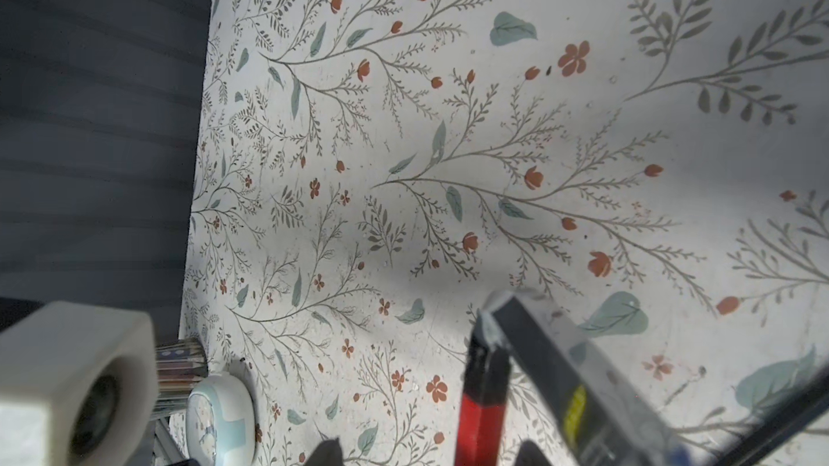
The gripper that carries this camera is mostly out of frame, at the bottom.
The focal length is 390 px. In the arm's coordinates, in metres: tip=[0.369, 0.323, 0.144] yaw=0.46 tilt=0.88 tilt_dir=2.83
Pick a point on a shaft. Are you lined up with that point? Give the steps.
Shaft: pixel (476, 444)
Spot straight below the gripper: (595, 369)
Gap right in the picture ≈ 0.014 m (as if seen from straight overhead; perspective puts the point's pixel left of the landing spot)
Gap up in the picture ≈ 0.006 m (as if seen from straight overhead; perspective puts the point's pixel below the landing spot)
Picture right, in the arm's axes = (cos(yaw), sin(yaw)) = (cos(0.46), sin(0.46)) = (0.896, 0.444)
Picture up, in the arm's axes = (-sin(yaw), cos(yaw)) = (-0.444, 0.896)
Move = gap right * picture right + gap up * picture up = 0.014 * (0.896, 0.444) + 0.006 * (-0.444, 0.896) = (0.010, 0.012) m
Goal = tip + move = (0.369, 0.323) + (0.010, 0.012) = (0.379, 0.335) m
Length of the move = sqrt(0.010^2 + 0.012^2) = 0.016 m
Lined up (within 0.02 m)? 0.016 < 0.02, so yes
